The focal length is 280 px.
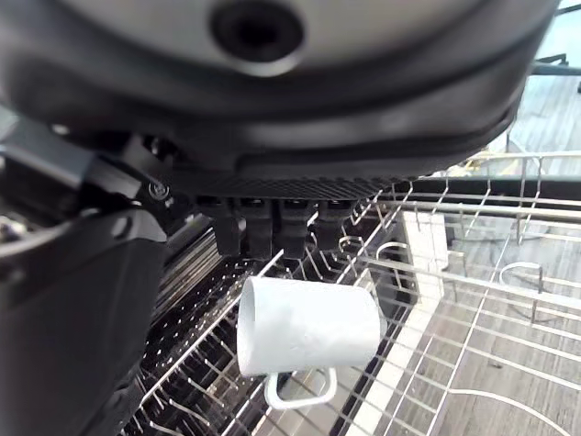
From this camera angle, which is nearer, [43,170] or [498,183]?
[43,170]

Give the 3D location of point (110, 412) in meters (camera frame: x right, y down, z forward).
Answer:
(-0.052, 0.057, 0.078)

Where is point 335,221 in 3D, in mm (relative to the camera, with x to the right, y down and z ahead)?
(22, 2, 138)

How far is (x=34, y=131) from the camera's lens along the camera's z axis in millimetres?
70

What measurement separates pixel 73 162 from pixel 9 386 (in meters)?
0.06

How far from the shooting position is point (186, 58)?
0.148 feet

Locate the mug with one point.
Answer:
(309, 324)

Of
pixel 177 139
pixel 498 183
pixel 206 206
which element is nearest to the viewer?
pixel 177 139

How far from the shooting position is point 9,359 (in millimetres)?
62

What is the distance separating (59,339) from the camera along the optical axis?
7.1 centimetres

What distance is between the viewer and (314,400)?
0.24 meters

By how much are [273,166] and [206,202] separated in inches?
1.96

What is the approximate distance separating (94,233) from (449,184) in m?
0.46

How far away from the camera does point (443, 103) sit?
0.174 ft

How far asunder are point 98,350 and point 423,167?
0.10 metres

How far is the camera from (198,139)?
0.198 ft

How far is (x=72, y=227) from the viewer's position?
71 millimetres

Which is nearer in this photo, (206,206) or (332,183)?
(332,183)
